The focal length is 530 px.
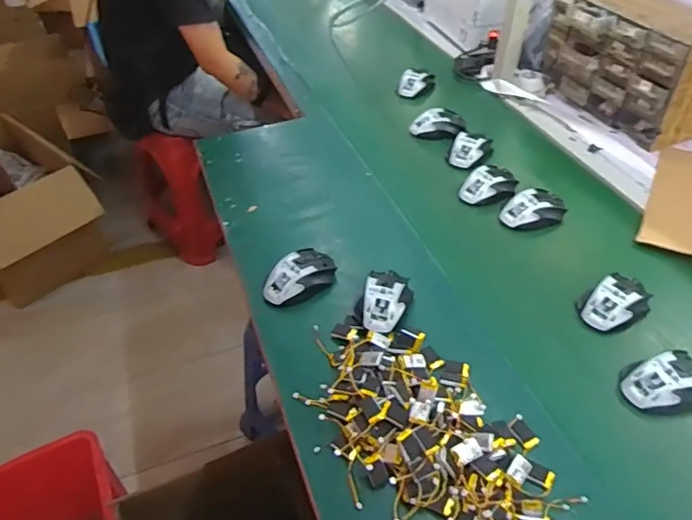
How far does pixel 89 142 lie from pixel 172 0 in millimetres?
1213

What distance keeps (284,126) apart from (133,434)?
1000 mm

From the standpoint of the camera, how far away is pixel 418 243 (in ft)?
2.942

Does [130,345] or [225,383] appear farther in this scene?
[130,345]

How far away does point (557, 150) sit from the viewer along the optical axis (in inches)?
42.30

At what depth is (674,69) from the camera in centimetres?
94.9

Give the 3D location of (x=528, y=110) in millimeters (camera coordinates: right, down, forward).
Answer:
(417, -342, 1207)

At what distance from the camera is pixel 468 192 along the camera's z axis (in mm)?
958

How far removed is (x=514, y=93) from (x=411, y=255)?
610 millimetres

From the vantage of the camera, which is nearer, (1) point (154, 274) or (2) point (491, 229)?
(2) point (491, 229)

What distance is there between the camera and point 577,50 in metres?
1.152

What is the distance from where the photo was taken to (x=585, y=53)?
114.8cm

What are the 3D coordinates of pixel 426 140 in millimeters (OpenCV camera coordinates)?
(172, -254, 1120)

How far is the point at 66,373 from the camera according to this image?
5.744 ft

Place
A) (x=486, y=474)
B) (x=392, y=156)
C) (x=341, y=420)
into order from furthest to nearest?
(x=392, y=156) > (x=341, y=420) > (x=486, y=474)

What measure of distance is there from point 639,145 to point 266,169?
764mm

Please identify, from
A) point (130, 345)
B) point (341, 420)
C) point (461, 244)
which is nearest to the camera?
point (341, 420)

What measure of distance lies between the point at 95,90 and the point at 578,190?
1.655 metres

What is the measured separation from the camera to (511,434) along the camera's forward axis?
62.5 cm

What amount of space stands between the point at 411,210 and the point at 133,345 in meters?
1.373

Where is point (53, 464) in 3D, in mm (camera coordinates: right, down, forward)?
(-614, 429, 1107)

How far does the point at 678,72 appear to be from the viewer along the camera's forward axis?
37.46 inches

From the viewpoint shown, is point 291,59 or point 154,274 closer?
point 291,59
